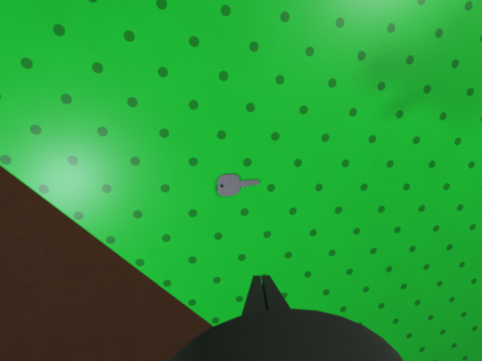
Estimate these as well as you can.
- L/R offset from the jaws to the spot at (433, 79): right 205 millimeters
- the key vertical alignment error from the gripper axis, hand camera: up 4 millimeters
- gripper tip distance to the spot at (474, 176): 367 millimeters
